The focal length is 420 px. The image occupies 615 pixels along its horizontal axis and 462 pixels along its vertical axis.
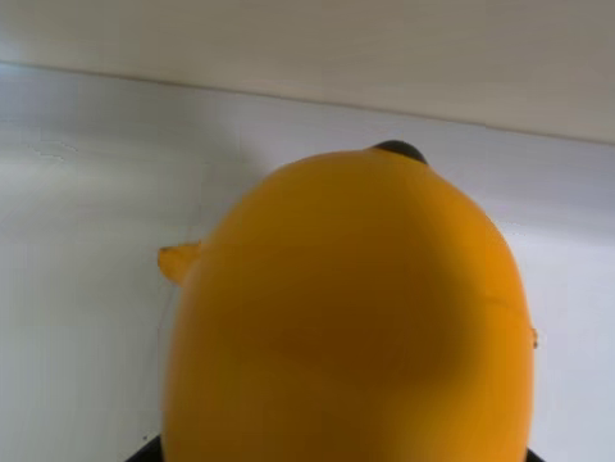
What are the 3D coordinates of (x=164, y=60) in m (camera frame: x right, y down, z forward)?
(-0.076, -0.091, 0.222)

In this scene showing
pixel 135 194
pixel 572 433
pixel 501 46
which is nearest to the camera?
pixel 572 433

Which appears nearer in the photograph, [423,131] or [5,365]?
[5,365]

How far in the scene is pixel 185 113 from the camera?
225mm

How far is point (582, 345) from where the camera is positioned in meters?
0.17

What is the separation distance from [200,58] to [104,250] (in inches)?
4.28

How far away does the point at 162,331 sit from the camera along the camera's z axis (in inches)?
6.78

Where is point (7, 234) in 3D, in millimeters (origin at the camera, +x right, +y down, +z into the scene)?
(-140, 1, 193)

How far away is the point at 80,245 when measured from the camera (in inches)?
7.48

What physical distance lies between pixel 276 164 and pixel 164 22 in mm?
87

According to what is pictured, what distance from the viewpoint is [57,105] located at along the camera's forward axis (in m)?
0.23

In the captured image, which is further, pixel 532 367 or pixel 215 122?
pixel 215 122

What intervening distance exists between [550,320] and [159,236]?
175mm

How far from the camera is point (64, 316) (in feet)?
0.57

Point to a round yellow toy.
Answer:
[347,320]

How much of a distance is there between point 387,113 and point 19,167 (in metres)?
0.19

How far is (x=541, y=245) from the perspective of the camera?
188mm

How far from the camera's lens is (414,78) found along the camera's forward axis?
0.667 feet
